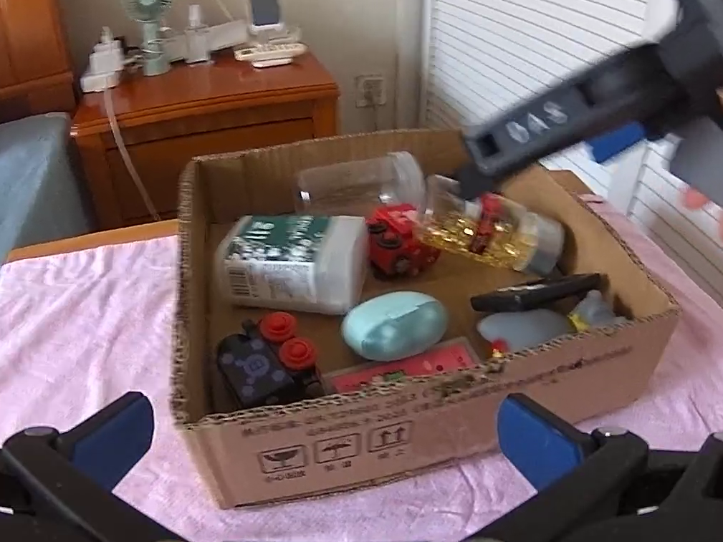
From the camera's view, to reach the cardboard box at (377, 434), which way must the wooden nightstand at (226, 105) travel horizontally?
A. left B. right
B. right
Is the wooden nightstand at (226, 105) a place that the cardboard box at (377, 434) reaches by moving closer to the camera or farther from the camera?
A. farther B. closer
A. farther
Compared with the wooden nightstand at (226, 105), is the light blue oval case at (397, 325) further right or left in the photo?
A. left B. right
B. right
